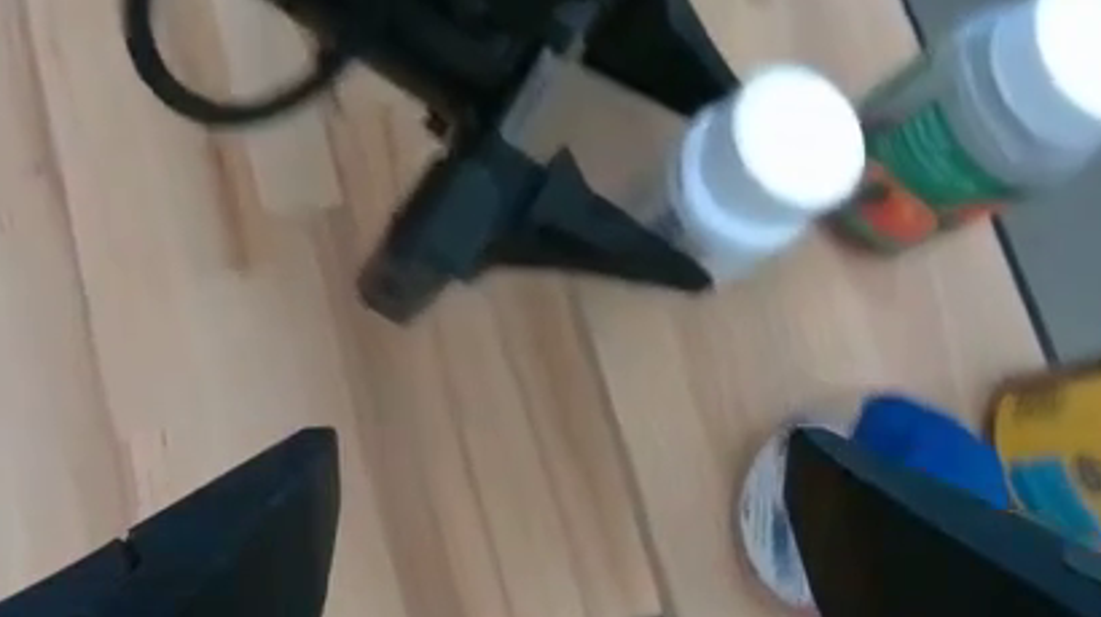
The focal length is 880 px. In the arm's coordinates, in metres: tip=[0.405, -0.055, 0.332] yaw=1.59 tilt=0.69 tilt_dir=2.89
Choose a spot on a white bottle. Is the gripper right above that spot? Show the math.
White bottle: at (761, 173)
Spot straight below the gripper: (365, 549)
Gap right in the picture ≈ 0.087 m
Gap up in the picture ≈ 0.094 m
Picture right, in the arm's axes = (cos(yaw), sin(yaw)) = (cos(1.59), sin(1.59)) = (-0.019, 1.000)
Picture up, in the arm's axes = (-sin(yaw), cos(yaw)) = (-1.000, -0.019)
Move = gap right · picture right + gap up · picture up = 0.087 · (-0.019, 1.000) + 0.094 · (-1.000, -0.019) = (-0.096, 0.085) m
Goal = tip + move = (0.405, -0.055) + (-0.096, 0.085) = (0.309, 0.030) m
Length of the move = √((-0.096)² + 0.085²) = 0.128 m
Lined up (within 0.02 m)? 0.128 ≥ 0.02, so no
